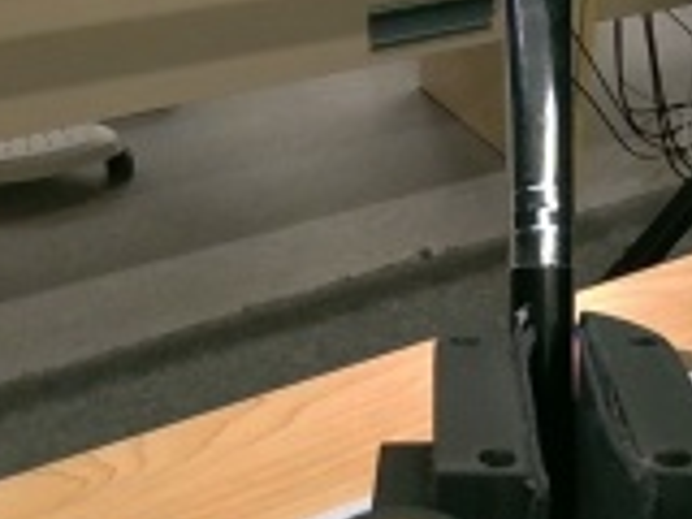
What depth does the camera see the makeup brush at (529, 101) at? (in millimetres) 93 millimetres.
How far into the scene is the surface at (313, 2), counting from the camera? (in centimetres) 141.5 centimetres.
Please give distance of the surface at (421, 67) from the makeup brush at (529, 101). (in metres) 2.183 metres.
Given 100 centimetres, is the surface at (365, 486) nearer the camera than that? Yes.
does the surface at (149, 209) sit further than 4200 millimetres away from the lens No.
